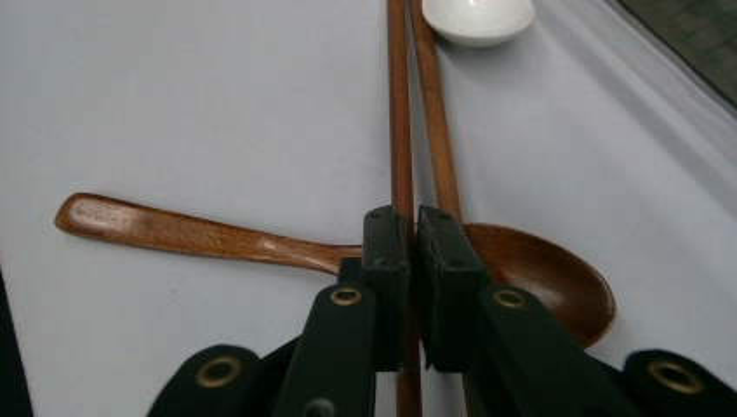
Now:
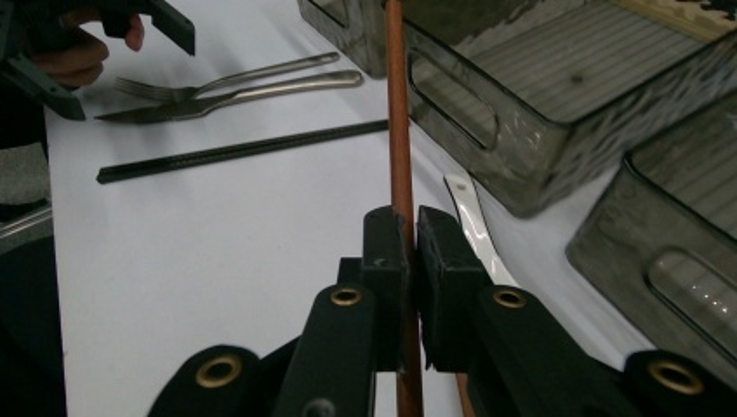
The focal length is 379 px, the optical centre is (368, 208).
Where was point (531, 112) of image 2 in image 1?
out of view
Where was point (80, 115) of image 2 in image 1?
moved
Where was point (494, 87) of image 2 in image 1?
out of view
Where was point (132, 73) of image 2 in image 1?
out of view
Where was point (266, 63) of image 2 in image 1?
out of view
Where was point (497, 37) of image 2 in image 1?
out of view
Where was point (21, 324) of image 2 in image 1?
out of view
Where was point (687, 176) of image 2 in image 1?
out of view
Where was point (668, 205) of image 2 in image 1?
out of view
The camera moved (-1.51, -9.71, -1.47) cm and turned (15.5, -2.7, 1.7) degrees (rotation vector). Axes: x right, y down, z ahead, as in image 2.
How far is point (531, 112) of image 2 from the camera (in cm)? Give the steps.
Same point in image 1: out of view, so can't triangulate
Depth ≈ 17.3 cm
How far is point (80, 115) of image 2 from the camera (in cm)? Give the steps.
Same point in image 1: it moved, so can't triangulate
Depth ≈ 23.3 cm
